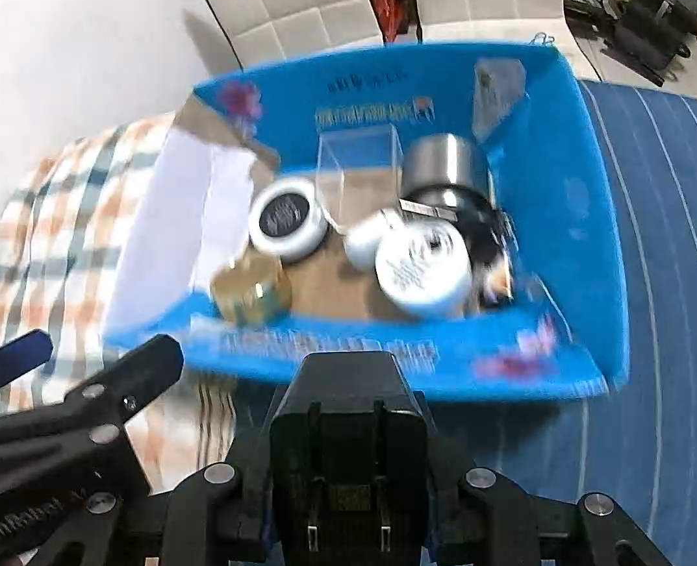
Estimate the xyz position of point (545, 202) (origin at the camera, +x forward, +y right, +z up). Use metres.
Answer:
(0.245, 0.133, 0.055)

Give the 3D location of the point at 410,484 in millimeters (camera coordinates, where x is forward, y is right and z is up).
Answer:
(77, 13, -42)

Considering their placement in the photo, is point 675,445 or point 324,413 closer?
point 324,413

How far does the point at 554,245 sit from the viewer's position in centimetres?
23.2

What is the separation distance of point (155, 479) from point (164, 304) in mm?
173

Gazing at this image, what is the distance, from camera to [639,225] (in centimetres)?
28.7

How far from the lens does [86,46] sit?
63.2 centimetres

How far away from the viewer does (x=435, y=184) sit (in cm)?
27.8

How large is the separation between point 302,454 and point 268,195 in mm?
311

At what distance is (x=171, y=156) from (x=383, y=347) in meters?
0.248

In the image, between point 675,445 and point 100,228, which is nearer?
point 675,445

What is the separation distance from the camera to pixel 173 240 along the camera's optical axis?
13.06 inches

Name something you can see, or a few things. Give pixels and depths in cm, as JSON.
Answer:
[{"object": "black plug adapter", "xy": [346, 479], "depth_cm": 7.7}, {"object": "bench", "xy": [677, 310], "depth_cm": 25.4}]

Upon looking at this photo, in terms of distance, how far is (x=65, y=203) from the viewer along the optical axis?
0.507 metres

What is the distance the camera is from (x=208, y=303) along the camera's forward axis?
34.8 cm

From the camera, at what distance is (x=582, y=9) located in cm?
119.0

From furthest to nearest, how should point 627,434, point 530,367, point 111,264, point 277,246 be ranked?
point 111,264 > point 277,246 > point 627,434 > point 530,367

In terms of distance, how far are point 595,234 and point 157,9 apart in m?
1.134
